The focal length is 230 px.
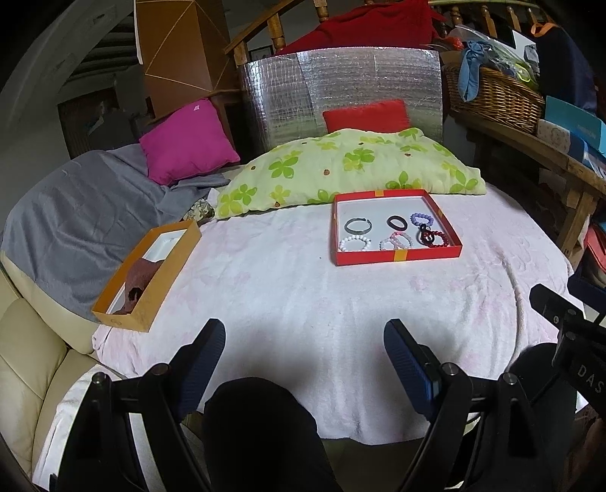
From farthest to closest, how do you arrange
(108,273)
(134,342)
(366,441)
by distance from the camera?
(108,273)
(134,342)
(366,441)

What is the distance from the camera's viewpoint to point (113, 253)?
20.78 inches

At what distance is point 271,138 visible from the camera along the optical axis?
3.791 ft

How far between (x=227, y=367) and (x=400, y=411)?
27.1 centimetres

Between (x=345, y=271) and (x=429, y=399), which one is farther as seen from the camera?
(x=345, y=271)

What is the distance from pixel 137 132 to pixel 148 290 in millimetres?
4374

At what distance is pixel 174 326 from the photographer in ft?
1.370

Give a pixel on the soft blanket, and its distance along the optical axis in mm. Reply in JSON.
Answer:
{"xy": [303, 287], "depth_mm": 434}

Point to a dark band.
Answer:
(396, 221)

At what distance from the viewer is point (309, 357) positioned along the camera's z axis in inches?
12.91

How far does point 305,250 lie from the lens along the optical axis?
1.696ft

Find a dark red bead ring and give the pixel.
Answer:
(438,239)

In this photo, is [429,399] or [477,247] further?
[477,247]

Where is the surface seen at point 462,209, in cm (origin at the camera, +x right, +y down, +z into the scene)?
(45.8, -14.4, 54.2)

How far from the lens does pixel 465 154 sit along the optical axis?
38.11 inches

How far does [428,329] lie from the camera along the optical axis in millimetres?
315

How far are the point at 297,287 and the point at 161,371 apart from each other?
372 millimetres

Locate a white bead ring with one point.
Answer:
[351, 243]

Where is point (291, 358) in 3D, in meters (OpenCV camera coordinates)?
(-0.017, 0.151, 0.332)

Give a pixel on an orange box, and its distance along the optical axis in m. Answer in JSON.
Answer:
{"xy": [172, 278], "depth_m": 0.527}

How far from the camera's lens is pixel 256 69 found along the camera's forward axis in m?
0.881

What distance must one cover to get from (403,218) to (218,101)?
953 millimetres

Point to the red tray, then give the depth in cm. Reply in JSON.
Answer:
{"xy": [396, 256], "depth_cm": 42.8}
